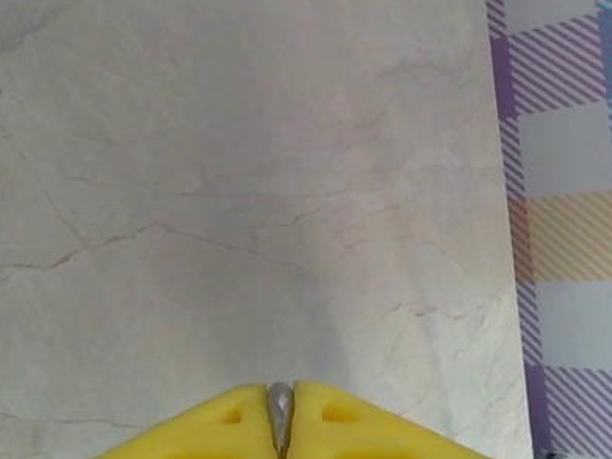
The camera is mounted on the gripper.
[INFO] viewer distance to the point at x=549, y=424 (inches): 25.6
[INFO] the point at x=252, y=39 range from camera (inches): 12.3
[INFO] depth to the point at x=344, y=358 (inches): 14.1
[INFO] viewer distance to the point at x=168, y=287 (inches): 10.3
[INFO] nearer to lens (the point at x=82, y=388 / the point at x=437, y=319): point at x=82, y=388
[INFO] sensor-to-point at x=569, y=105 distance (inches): 24.3
